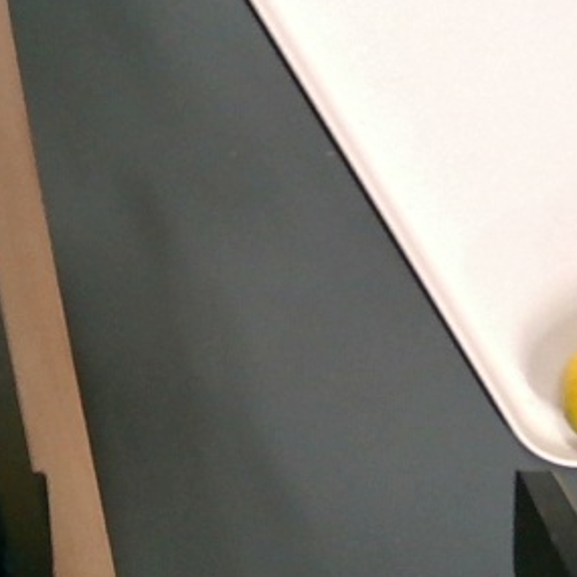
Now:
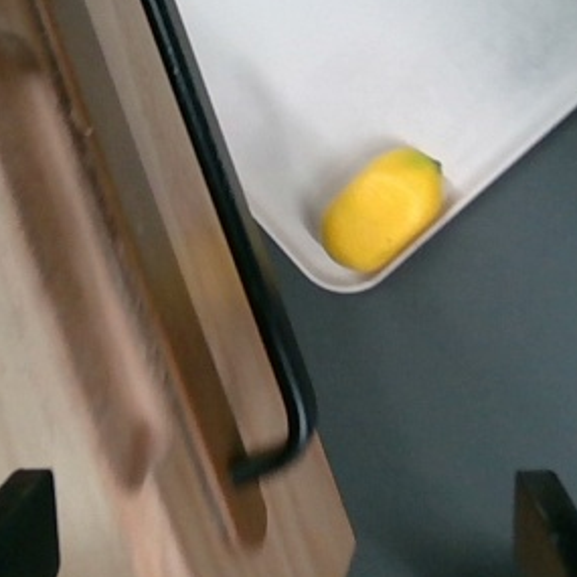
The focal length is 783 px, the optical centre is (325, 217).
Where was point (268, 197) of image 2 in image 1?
[479, 319]
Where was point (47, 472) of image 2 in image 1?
on the gripper
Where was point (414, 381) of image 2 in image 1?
out of view
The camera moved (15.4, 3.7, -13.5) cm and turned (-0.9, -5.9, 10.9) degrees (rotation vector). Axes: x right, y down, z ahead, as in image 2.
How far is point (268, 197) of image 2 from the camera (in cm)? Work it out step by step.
In image 1: (479, 319)
Lens distortion: small
With the camera's turn undone = (479, 319) rotated by (0.9, 5.9, -10.9) degrees = (580, 270)
Parallax in x = 580 - 268 = 312 px
Pixels from centre = 580 - 325 = 255 px
Depth = (focal length * move right - pixels from centre * move ahead) / parallax = (783 * 15.4 - 255 * (-13.5)) / 312 = (12058.2 - (-3442.5)) / 312 = 15500.7 / 312 = 49.7 cm
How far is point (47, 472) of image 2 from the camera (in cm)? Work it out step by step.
In image 1: it moves with the camera, so can't triangulate
Estimated depth ≈ 14.0 cm
